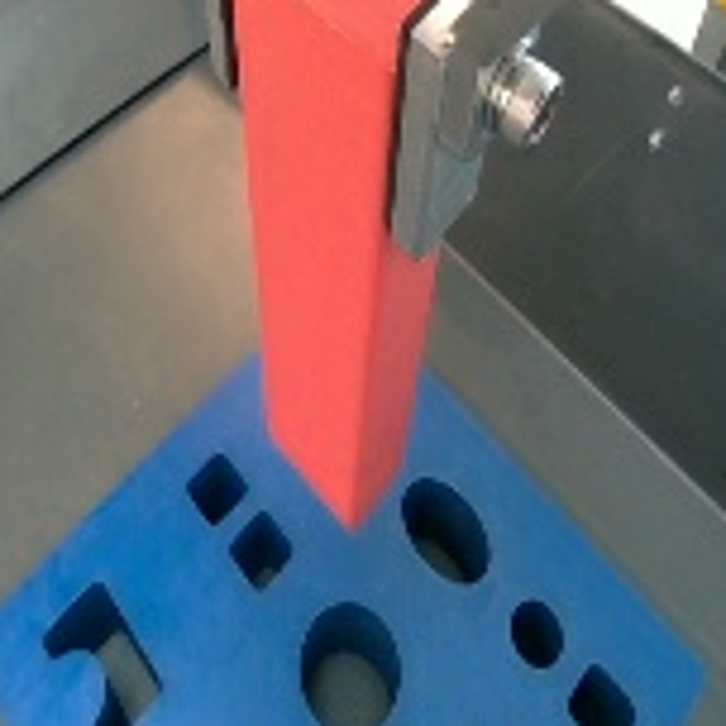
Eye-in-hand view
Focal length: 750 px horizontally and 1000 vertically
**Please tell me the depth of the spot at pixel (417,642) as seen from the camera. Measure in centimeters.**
33.5 cm, roughly.

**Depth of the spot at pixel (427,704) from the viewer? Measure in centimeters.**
About 32.5 cm.

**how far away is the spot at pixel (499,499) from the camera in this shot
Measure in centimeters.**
Estimated at 36.7 cm.

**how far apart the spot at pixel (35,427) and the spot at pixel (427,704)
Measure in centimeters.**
Best guess: 25.0 cm.

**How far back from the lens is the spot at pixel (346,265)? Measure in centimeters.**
The camera is 15.3 cm from the spot at pixel (346,265).

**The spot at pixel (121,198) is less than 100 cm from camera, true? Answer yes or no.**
yes

